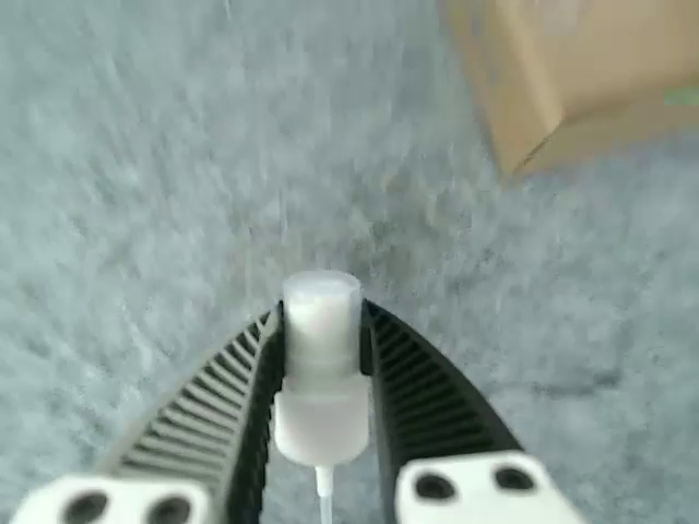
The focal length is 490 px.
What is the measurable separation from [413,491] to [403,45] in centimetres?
25.3

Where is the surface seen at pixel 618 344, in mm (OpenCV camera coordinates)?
(126, 37, 229)

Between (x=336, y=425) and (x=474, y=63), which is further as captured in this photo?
(x=474, y=63)

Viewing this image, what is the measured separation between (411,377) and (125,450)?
0.056 m

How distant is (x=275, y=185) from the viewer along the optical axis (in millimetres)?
255

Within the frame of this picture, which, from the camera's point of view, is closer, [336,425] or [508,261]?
[336,425]

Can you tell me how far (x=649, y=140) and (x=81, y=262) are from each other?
29.0 centimetres

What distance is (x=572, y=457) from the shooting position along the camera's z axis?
215 millimetres

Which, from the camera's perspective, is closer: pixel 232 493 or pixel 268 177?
pixel 232 493

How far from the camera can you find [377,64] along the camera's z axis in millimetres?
270

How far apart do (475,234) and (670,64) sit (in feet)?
0.475

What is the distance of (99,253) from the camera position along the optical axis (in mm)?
250

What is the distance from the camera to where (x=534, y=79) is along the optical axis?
197 millimetres

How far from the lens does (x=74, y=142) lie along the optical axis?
0.266 metres

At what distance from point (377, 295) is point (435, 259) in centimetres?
3.4

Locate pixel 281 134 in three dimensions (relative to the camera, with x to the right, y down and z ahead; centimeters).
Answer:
(-3.5, -6.9, 26.2)

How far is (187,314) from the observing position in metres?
0.240

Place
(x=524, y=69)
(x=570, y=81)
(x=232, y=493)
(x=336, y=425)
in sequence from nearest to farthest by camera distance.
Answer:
(x=232, y=493) → (x=336, y=425) → (x=524, y=69) → (x=570, y=81)

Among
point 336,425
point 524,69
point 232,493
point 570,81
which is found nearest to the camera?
point 232,493

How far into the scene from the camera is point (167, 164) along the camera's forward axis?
260mm

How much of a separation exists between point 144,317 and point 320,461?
0.466 ft

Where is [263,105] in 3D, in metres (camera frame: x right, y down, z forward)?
(-0.045, -0.086, 0.267)

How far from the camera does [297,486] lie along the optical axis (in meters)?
0.210
